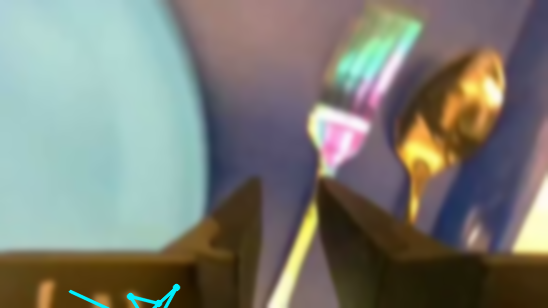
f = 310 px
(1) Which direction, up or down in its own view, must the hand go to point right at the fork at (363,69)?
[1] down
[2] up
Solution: [2] up
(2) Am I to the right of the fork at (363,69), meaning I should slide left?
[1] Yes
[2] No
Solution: [2] No
